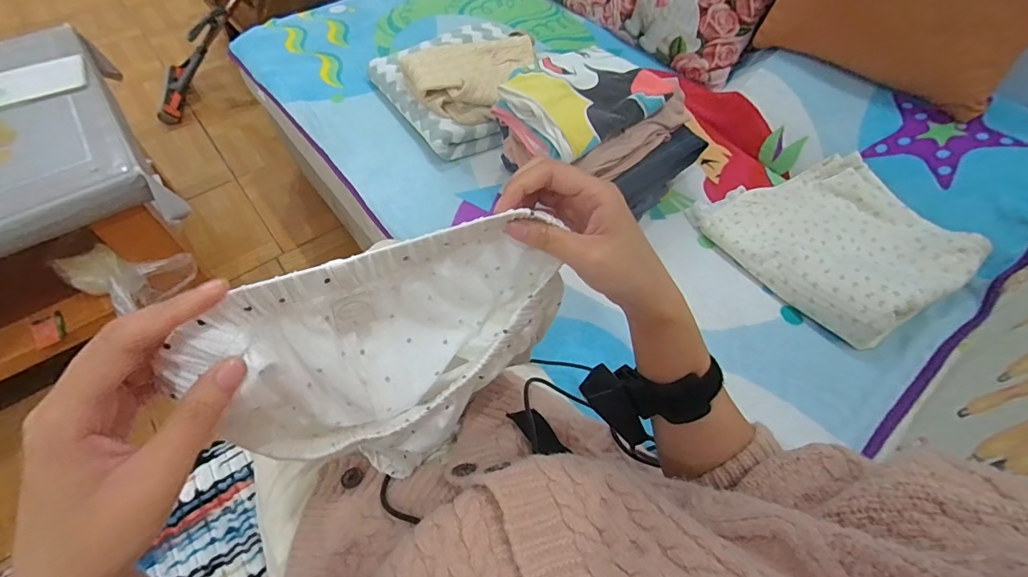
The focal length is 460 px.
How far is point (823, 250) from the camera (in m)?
0.709
